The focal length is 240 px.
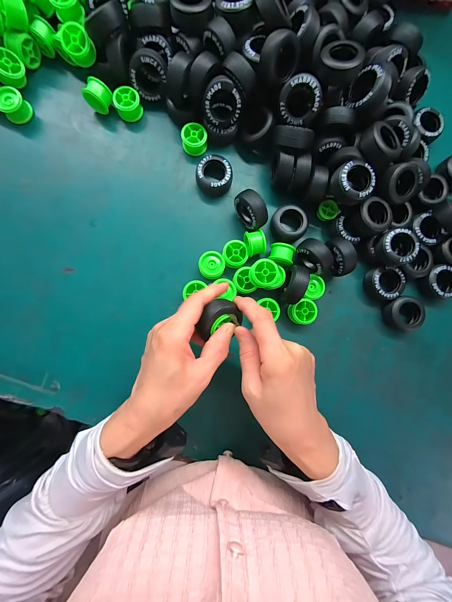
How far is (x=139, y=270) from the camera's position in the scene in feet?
1.056

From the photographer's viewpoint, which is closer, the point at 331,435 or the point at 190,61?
the point at 331,435

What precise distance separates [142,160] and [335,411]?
436 millimetres

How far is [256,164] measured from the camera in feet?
1.133

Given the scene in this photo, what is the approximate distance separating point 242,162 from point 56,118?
264mm

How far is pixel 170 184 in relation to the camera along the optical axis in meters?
0.331

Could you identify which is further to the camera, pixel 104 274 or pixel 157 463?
pixel 104 274

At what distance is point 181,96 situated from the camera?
0.306 m

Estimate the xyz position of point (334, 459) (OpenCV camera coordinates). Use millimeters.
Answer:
(102, 150, 224)

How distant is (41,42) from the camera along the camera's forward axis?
310 mm

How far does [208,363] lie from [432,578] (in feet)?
0.971

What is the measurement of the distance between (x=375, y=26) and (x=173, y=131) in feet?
0.925

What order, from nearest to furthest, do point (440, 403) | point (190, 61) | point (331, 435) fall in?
point (331, 435)
point (190, 61)
point (440, 403)

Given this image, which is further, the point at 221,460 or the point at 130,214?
the point at 130,214

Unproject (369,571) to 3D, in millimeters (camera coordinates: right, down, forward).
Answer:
(142, 268, 235)

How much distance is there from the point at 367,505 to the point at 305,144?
15.91 inches

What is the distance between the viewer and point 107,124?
334 millimetres

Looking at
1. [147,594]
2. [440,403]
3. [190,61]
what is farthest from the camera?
[440,403]

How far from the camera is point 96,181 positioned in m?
0.319

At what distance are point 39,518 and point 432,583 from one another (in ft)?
1.180

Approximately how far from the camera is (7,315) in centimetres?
30.2

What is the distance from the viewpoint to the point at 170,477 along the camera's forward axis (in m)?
0.290

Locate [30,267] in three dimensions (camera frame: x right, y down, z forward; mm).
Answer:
(-250, -42, 303)
